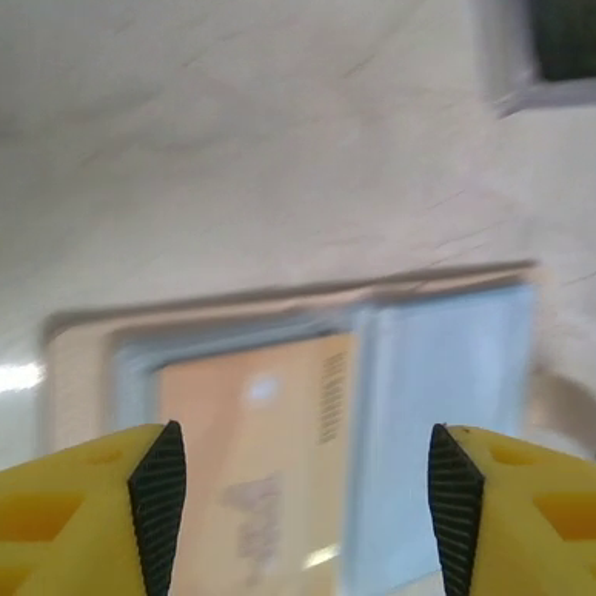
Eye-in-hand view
After trading the spots of the tan wallet seen at (x=80, y=381) and the blue card seen at (x=441, y=411), which way would the tan wallet seen at (x=80, y=381) have moved in the picture, left or right? Answer in JSON.
=> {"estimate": "right"}
Suppose a straight sweep across the picture passes the tan wallet seen at (x=80, y=381) and then the blue card seen at (x=441, y=411). Does it end on the left or right side? Answer in JSON.
=> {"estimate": "right"}
